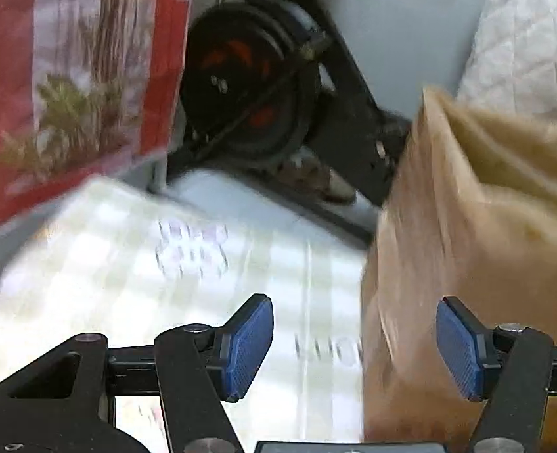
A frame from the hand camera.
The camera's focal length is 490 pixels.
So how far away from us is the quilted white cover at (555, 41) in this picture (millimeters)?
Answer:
It's roughly 679 mm from the lens.
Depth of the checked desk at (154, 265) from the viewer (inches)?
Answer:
About 18.0 in.
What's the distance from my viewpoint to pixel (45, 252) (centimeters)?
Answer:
43.7 cm.
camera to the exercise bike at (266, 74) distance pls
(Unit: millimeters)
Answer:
I'd say 1231 mm.
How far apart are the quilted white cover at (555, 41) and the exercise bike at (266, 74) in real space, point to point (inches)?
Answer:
Around 29.3 in.
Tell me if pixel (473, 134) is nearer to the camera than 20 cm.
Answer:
Nope.
